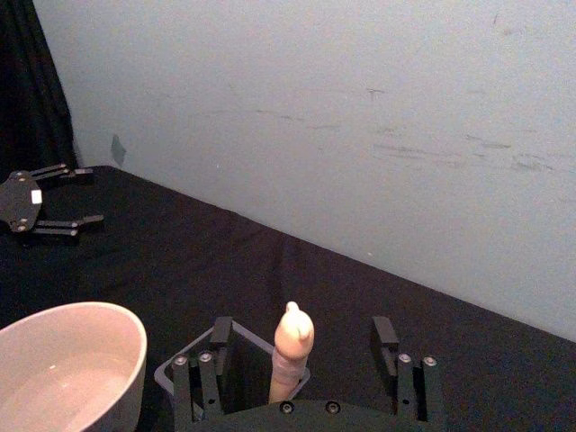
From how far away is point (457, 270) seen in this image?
40.4 centimetres

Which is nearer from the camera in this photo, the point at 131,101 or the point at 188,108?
the point at 188,108

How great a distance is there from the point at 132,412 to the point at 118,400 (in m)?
0.04

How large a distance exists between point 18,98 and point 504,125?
97.7 centimetres

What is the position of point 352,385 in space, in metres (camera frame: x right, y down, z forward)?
(0.059, 0.151, 0.314)

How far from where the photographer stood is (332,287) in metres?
0.43

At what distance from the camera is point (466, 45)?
318mm

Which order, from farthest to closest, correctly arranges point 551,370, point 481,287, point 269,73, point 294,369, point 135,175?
1. point 135,175
2. point 269,73
3. point 481,287
4. point 551,370
5. point 294,369

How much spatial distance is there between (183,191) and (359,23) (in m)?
0.45

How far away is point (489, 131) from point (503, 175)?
0.04 meters

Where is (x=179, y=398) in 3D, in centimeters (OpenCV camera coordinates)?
(-3.6, 6.2, 11.9)

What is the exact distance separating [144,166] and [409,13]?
1.965ft

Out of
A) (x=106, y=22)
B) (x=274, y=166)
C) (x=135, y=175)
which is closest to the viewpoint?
(x=274, y=166)

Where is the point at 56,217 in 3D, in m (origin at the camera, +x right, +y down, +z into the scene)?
(-0.397, 0.002, 0.607)

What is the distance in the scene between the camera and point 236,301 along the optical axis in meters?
0.41

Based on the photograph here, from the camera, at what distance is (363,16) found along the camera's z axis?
14.35 inches

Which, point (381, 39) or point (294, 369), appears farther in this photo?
point (381, 39)

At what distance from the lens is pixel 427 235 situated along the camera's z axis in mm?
412

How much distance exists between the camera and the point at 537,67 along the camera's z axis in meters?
0.29

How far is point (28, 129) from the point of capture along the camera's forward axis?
845 millimetres

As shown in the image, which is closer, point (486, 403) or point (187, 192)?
point (486, 403)

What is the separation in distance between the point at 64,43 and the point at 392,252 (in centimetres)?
81.3

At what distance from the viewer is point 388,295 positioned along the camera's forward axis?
41.4 cm
